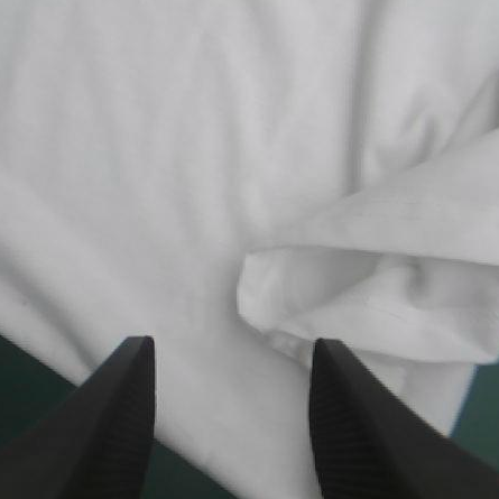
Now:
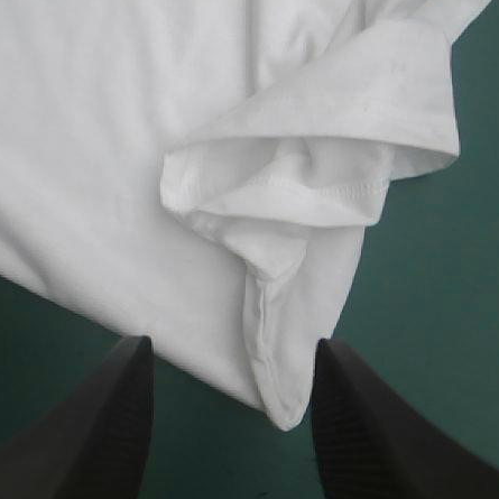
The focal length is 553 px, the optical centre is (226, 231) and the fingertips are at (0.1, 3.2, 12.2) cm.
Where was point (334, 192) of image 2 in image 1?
[447, 317]
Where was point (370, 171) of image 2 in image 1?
[496, 298]
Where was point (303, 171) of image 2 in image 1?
[410, 288]
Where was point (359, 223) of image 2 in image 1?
[473, 359]
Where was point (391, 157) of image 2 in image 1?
out of view
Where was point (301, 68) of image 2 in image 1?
[417, 165]
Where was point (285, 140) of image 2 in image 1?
[391, 254]
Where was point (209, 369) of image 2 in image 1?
out of view
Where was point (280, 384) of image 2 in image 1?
out of view
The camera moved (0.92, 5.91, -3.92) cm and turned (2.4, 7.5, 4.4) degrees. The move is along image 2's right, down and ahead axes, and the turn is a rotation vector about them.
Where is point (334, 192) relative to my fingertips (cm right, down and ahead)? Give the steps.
In image 1: (447, 317)
Lens distortion: small
Corrected for the turn = (447, 317) rotated by (-2.4, -7.5, -4.4) degrees = (374, 323)
Shift in y = 323 - 192 = 131 px
Pixels from centre = 323 - 231 = 92 px
Depth = (focal length * move down - pixels from centre * move ahead) / shift = (553 * 5.91 - 92 * (-3.92)) / 131 = (3268.23 - (-360.64)) / 131 = 3628.87 / 131 = 27.7 cm
Right of the camera = (x - centre x) * depth / focal length = (334 - 226) * 27.7 / 553 = 5.4 cm
Down from the camera = (y - centre y) * depth / focal length = (192 - 231) * 27.7 / 553 = -2.0 cm
Offset = (right, down, depth) - fingertips = (5.4, -2.0, 27.7) - (0.1, 3.2, 12.2) = (5.3, -5.2, 15.5) cm
If I closed now, would that point be between the fingertips? no
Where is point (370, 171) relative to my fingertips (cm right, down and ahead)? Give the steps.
In image 1: (496, 298)
Lens distortion: small
Corrected for the turn = (496, 298) rotated by (-2.4, -7.5, -4.4) degrees = (417, 300)
Shift in y = 300 - 171 = 129 px
Pixels from centre = 300 - 231 = 69 px
Depth = (focal length * move down - pixels from centre * move ahead) / shift = (553 * 5.91 - 69 * (-3.92)) / 129 = (3268.23 - (-270.48)) / 129 = 3538.71 / 129 = 27.4 cm
Right of the camera = (x - centre x) * depth / focal length = (370 - 226) * 27.4 / 553 = 7.1 cm
Down from the camera = (y - centre y) * depth / focal length = (171 - 231) * 27.4 / 553 = -3.0 cm
Offset = (right, down, depth) - fingertips = (7.1, -3.0, 27.4) - (0.1, 3.2, 12.2) = (7.0, -6.2, 15.2) cm
If I closed now, would that point be between the fingertips? no
